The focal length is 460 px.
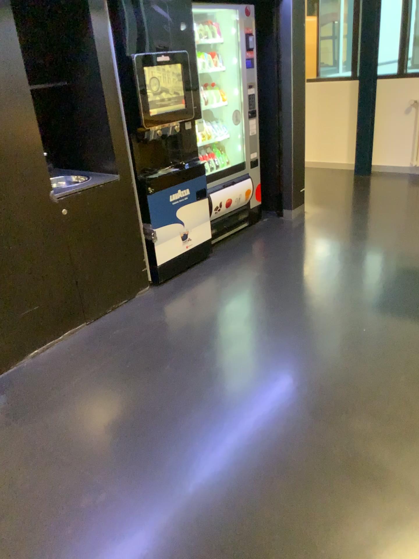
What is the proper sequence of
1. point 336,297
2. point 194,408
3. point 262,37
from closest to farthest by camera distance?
point 194,408
point 336,297
point 262,37

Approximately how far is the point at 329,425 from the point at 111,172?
6.32 ft

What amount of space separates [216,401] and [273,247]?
192 centimetres

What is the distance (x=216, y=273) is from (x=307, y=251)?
0.79 m

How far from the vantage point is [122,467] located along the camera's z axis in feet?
6.07

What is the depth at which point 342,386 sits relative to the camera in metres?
2.18

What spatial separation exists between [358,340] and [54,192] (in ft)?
6.07

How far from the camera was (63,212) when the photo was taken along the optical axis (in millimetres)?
2625

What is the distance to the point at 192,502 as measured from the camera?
1.68m

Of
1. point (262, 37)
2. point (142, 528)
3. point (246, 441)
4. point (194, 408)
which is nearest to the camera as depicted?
point (142, 528)

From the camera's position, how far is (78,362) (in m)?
2.54

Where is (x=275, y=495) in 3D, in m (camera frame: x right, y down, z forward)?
(0.24, 0.80, 1.67)

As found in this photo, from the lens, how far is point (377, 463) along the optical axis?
1.76 metres

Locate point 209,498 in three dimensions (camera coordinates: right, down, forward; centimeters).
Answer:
(0, 82, 169)

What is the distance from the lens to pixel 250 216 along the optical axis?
14.1 ft

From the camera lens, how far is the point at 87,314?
2910mm

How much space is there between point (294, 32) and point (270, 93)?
1.65 ft

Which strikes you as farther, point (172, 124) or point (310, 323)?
point (172, 124)

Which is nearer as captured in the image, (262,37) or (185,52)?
(185,52)

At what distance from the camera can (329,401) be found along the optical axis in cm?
209

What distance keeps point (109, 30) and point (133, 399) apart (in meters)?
2.09

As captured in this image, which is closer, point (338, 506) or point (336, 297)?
point (338, 506)

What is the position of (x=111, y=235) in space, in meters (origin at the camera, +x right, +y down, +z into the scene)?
(-0.62, -0.24, 2.96)
